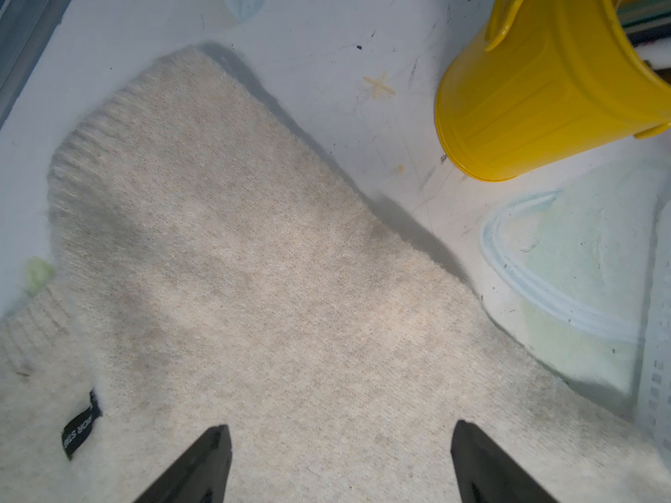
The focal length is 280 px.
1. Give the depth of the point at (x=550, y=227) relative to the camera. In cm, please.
22.0
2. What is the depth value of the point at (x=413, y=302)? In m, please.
0.207
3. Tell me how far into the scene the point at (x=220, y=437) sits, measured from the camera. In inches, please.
3.3
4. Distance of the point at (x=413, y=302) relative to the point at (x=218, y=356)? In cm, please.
14.3
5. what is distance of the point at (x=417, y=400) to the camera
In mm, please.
207
